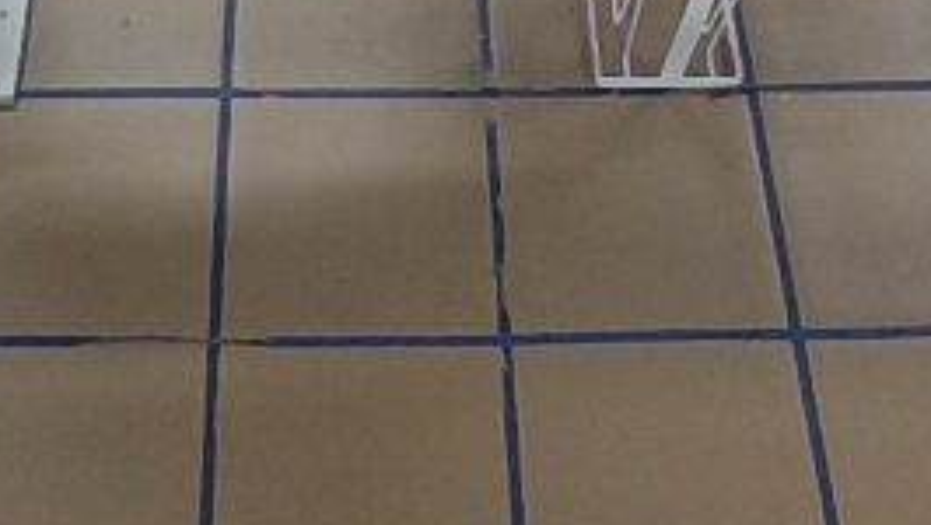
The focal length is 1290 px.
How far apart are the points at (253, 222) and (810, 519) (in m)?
0.503
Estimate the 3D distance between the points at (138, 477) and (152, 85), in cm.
36.3
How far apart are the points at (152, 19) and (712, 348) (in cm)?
58.6
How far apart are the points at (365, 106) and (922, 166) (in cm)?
49.1
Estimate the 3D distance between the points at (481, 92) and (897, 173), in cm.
37.0
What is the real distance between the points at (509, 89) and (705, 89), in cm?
17.9
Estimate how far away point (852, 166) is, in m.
1.137
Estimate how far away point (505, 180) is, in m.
1.135
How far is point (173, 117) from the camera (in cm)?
116.9
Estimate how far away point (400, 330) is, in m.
1.066
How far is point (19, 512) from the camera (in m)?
0.996
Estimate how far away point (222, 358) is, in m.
1.054
